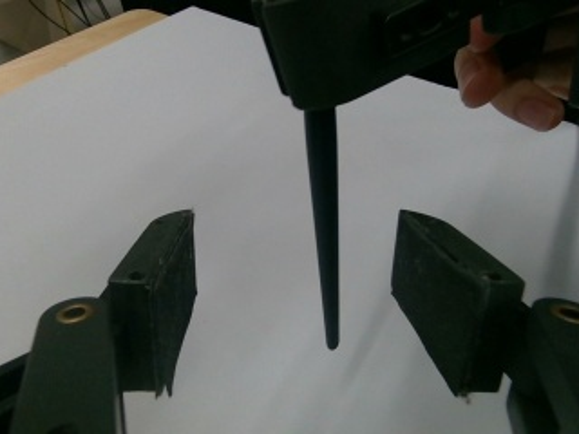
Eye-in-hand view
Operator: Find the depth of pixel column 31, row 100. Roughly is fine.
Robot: roughly 341 millimetres
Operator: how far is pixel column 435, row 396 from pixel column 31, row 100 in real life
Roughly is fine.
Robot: roughly 393 millimetres
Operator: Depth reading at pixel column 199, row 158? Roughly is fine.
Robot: roughly 305 millimetres
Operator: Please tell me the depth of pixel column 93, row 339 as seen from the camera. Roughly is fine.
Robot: roughly 60 millimetres
